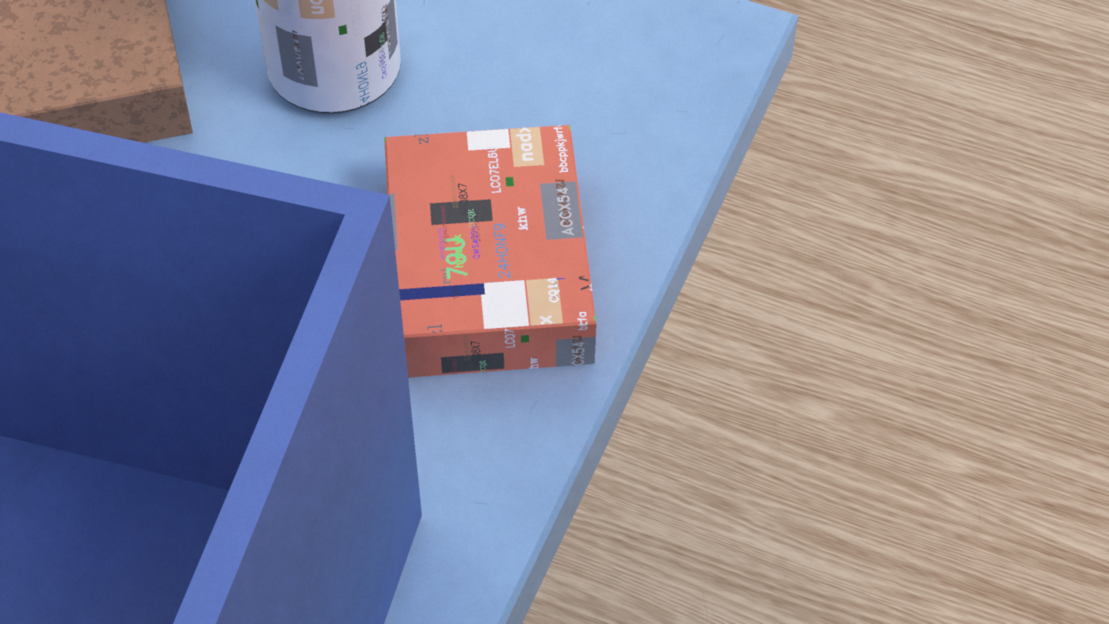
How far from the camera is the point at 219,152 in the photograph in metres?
0.723

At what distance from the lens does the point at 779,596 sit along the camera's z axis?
57.24 inches

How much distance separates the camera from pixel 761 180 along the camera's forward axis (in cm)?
169.7

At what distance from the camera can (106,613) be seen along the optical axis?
1.984 feet

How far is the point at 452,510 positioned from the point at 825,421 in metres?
0.951

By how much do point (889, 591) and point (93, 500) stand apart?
939mm

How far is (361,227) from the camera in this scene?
0.485 m

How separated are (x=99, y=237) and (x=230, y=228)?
0.045 meters

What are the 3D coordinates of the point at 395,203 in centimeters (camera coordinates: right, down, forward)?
(-5.7, -3.9, 67.6)

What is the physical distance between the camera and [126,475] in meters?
0.635

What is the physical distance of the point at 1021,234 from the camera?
1.663 metres

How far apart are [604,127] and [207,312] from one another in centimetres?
23.5

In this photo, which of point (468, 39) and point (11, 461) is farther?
point (468, 39)

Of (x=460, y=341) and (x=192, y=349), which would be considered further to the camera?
(x=460, y=341)

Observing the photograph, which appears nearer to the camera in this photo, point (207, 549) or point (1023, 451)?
point (207, 549)

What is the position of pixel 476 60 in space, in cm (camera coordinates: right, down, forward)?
(-3.1, -10.1, 75.3)

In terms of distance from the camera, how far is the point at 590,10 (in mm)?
769
